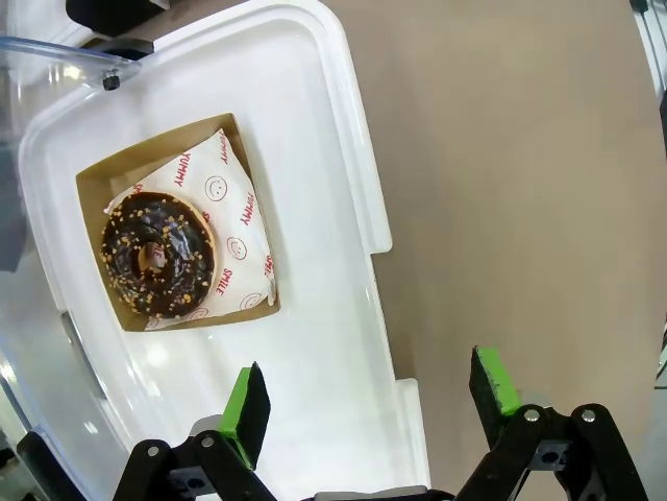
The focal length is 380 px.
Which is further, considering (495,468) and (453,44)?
(453,44)

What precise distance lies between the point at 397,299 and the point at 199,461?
0.660 feet

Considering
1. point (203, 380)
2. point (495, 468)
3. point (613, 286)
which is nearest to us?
point (495, 468)

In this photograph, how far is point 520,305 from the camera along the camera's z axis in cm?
26.0

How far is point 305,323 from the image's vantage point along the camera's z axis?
275mm

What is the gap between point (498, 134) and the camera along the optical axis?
23.0 centimetres

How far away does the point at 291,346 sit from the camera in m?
0.282

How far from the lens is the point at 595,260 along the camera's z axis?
24.3cm

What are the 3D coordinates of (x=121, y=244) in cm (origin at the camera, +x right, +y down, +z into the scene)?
(-15.3, -0.8, 24.6)

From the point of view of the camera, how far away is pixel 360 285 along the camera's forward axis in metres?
0.259

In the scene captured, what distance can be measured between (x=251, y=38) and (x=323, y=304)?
0.191 metres

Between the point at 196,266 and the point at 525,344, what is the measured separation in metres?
0.256

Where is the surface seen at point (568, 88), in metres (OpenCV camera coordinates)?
(0.168, -0.119, 0.213)

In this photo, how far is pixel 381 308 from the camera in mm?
273

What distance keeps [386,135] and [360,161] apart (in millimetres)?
35

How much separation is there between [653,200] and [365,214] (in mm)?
240

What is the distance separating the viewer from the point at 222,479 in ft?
0.262

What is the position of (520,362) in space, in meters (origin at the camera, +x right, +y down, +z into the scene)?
(0.153, 0.087, 0.273)

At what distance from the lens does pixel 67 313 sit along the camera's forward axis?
30.2 centimetres

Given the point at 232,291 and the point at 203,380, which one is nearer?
the point at 232,291

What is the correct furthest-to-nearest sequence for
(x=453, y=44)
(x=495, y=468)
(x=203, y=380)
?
(x=203, y=380)
(x=453, y=44)
(x=495, y=468)

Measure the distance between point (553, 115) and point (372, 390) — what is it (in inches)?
9.73

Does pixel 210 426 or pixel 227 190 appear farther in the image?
pixel 227 190
